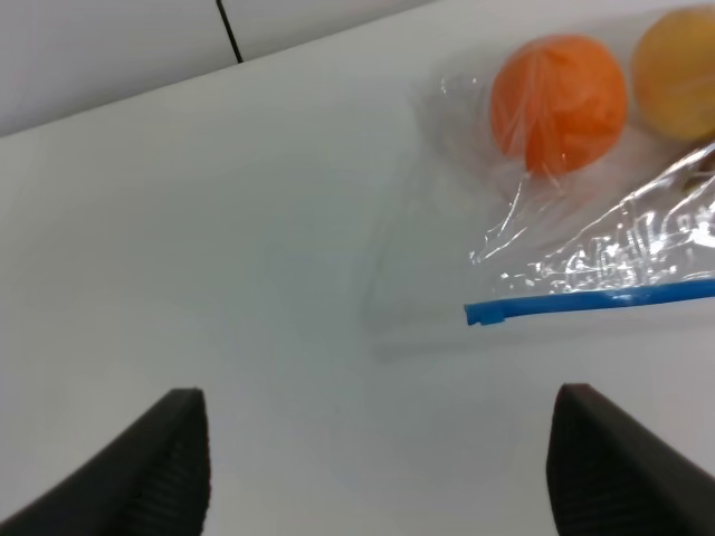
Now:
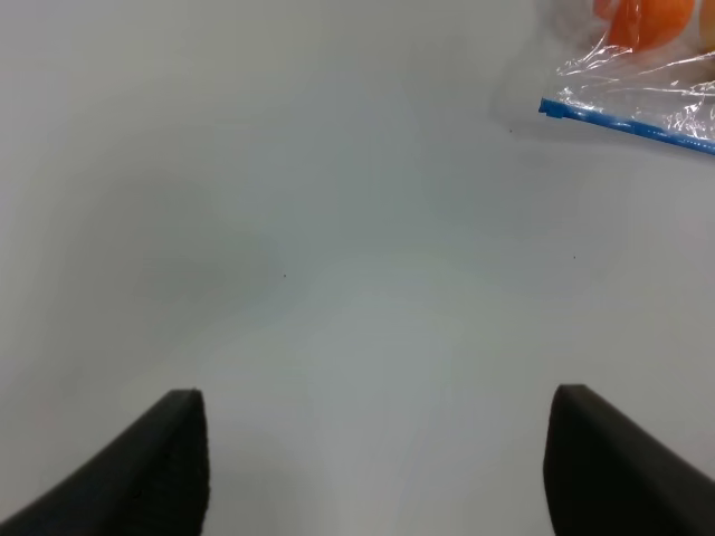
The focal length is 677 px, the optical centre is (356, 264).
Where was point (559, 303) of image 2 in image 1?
out of view
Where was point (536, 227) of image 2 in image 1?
out of view
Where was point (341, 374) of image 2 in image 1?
out of view
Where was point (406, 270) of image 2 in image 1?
out of view
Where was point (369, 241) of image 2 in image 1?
out of view
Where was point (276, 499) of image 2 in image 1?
out of view
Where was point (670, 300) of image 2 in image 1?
out of view
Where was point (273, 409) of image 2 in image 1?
out of view
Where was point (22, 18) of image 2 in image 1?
out of view
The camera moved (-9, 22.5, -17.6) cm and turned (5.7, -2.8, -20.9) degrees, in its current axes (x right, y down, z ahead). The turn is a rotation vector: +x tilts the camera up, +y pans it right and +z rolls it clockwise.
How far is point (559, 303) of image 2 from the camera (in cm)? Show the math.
Same point in image 1: out of view, so can't triangulate
Depth by eye: about 39.3 cm
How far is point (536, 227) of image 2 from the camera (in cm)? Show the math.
Same point in image 1: out of view, so can't triangulate
Depth by eye: about 42.4 cm
